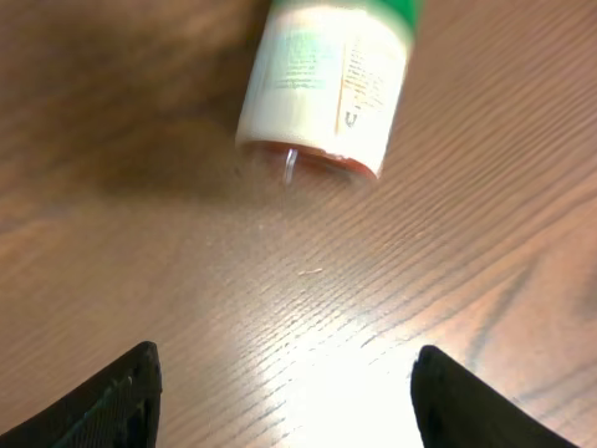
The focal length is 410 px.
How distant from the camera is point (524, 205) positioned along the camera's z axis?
24.0cm

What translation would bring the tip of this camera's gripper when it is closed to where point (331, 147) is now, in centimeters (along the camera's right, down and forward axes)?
(1.5, -6.2, 5.5)

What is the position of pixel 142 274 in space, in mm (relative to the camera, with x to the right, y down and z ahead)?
(-82, 26, 209)

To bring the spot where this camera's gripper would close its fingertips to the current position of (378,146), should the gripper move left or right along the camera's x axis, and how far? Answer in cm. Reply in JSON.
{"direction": "right", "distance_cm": 3.5}

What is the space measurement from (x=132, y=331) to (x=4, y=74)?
14.5 cm

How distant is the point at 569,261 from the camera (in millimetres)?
245

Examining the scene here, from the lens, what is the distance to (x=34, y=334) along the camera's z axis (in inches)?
7.95

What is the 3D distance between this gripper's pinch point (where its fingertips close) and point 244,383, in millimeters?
137

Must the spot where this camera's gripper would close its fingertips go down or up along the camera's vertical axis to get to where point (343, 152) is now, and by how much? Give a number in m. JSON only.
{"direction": "up", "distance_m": 0.061}

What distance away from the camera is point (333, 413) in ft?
0.743

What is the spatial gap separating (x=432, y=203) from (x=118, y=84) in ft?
0.595

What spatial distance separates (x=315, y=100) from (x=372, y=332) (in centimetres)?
13.8

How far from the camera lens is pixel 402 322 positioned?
0.759ft

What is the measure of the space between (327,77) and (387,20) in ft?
0.107

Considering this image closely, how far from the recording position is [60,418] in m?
0.059

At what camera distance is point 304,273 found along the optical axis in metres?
0.222

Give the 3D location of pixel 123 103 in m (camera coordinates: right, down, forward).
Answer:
(-0.090, -0.062, 0.206)

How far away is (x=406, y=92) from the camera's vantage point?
0.751ft

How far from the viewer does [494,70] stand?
236mm

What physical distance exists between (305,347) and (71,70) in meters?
0.190

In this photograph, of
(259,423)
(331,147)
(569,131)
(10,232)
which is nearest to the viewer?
(331,147)

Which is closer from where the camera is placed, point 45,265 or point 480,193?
point 45,265

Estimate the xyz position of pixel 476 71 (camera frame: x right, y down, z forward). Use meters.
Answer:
(0.103, -0.088, 0.234)

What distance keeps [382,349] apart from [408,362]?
1.8 cm

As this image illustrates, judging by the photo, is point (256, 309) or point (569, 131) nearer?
point (256, 309)

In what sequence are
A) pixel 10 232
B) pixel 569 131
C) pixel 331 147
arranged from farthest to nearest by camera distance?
pixel 569 131 > pixel 10 232 > pixel 331 147

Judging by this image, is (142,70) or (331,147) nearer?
(331,147)
